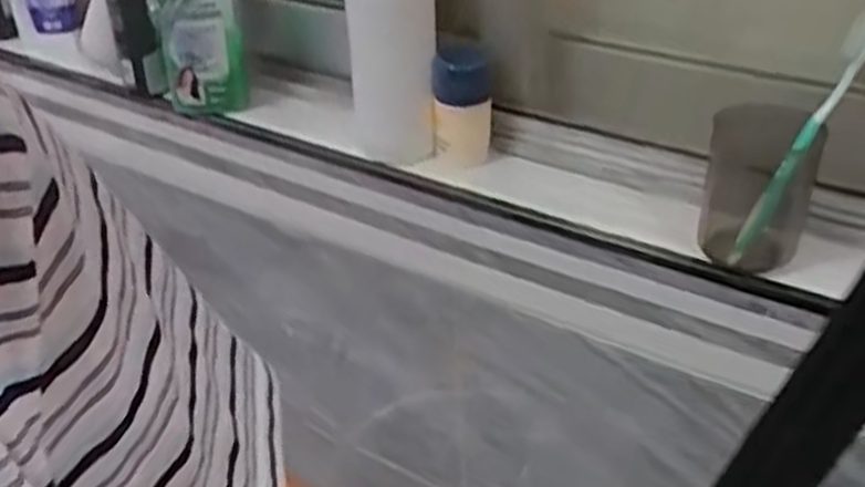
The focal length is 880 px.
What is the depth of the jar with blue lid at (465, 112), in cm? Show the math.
Endpoints: (462, 42), (462, 168)
Actual span: about 12.1 cm
Span in the image = 168 - 42 = 126 px
Distance from the camera = focal length * actual span / span in the image = 880 * 12.1 / 126 = 84.5 cm
